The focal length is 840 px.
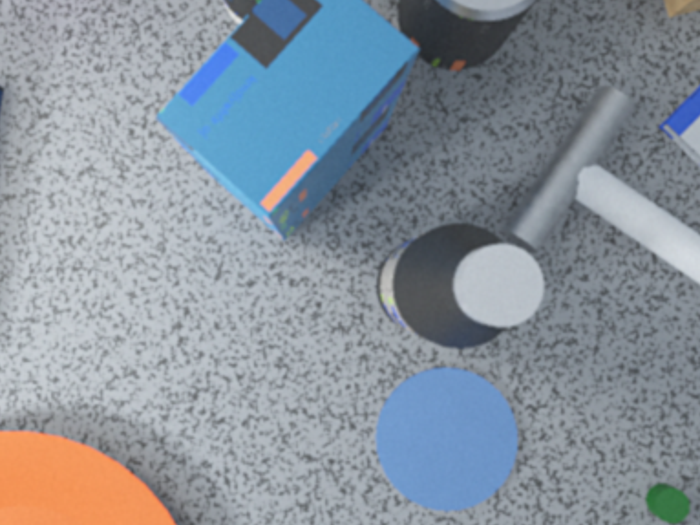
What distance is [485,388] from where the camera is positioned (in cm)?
53.5

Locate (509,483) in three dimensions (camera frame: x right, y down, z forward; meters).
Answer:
(0.100, 0.139, 0.538)

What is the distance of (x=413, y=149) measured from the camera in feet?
1.777

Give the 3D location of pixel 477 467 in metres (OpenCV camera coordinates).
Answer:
(0.080, 0.128, 0.533)

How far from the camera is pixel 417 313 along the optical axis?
0.386 m

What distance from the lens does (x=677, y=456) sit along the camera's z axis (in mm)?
542

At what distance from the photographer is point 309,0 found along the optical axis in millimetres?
360

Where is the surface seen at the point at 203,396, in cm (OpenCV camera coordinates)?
(-9.3, 8.5, 53.2)

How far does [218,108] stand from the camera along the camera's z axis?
0.357 m

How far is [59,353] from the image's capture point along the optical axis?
20.81 inches

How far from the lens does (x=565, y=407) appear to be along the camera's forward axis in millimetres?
541

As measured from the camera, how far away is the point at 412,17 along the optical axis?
0.492 meters
